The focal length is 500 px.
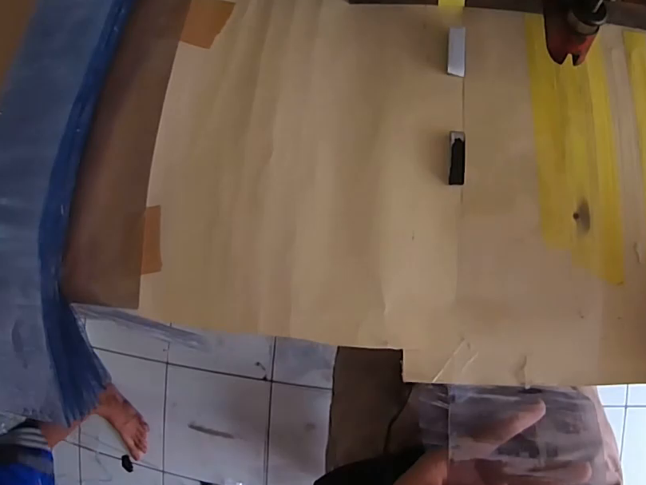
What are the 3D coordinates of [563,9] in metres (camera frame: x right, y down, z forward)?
(0.136, -0.142, 0.246)

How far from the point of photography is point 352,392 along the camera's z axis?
1.921 ft

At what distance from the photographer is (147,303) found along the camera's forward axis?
335 mm

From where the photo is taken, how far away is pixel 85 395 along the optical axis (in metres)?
0.383

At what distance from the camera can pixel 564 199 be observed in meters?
0.298

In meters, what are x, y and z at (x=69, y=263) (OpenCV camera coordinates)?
(-0.207, 0.015, 0.362)

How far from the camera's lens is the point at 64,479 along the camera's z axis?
1.420m

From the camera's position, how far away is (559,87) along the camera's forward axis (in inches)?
12.36

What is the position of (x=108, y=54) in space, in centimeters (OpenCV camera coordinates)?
(-19.1, -15.6, 37.6)

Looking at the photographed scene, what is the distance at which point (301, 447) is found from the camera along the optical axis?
1.271 meters

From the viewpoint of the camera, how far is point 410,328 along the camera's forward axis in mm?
297

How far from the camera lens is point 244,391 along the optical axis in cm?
130.2
